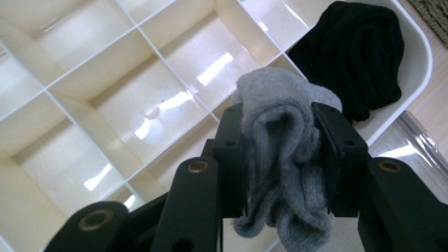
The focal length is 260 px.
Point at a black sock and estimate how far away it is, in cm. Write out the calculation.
Pixel: (354, 54)
Endpoints: (322, 15), (401, 96)
Apparent size = sqrt((401 - 322)^2 + (96 - 15)^2) = 113 px
True size: about 6.6 cm
Distance = focal length * true size / apparent size = 260 * 6.6 / 113 = 15.2 cm
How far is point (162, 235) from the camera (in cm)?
4.8
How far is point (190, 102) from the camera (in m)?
0.191
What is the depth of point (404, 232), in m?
0.049
